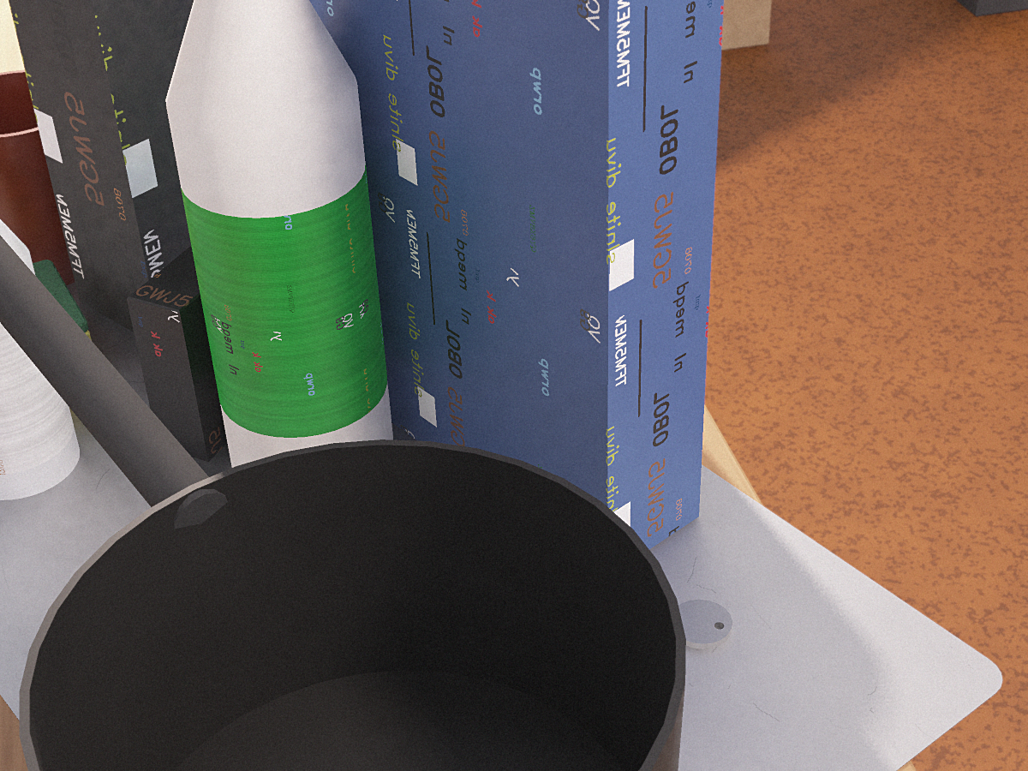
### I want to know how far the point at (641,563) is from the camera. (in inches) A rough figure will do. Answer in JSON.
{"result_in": 20}

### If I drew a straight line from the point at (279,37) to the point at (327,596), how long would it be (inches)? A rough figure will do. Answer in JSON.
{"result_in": 8}

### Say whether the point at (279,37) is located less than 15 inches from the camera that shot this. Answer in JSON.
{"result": false}

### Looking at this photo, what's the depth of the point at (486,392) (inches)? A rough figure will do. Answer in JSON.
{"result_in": 26}

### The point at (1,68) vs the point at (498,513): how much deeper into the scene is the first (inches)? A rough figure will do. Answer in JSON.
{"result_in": 21}

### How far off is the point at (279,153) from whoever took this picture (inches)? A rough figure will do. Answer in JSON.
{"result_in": 24}

